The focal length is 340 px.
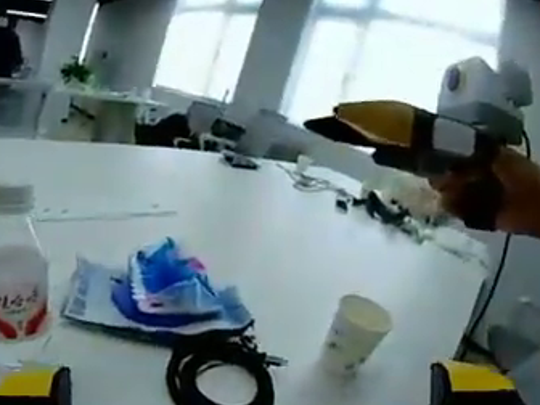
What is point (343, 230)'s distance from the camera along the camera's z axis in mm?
949

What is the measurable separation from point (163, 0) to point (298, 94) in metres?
3.084

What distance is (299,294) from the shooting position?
52.8 centimetres

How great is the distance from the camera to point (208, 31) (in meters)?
3.779

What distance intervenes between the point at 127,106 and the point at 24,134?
5.853 ft

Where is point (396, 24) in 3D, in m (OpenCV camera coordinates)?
(1.063, -1.471, 2.406)

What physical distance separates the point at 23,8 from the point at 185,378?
6592mm

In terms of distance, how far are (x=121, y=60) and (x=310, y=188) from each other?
198.32 inches

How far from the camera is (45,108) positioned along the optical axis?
1678 mm

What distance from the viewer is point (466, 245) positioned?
4.247 feet

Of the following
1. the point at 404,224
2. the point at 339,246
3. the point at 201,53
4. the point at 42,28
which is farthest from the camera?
the point at 42,28

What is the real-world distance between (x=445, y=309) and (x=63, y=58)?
6018 mm

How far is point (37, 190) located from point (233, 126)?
7.884 feet

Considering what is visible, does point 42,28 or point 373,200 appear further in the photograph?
point 42,28

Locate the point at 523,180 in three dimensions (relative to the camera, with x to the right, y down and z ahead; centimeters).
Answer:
(21.5, -2.2, 22.9)

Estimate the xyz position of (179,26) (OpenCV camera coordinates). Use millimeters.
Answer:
(-1186, -2438, 4109)

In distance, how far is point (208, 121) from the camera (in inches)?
119.97

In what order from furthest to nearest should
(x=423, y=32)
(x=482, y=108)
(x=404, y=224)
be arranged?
(x=423, y=32)
(x=404, y=224)
(x=482, y=108)

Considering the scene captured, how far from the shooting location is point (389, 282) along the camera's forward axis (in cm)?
68.9

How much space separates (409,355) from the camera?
440mm

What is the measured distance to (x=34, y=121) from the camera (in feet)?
5.408

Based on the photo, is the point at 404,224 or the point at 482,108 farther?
the point at 404,224

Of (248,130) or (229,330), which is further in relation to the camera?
(248,130)
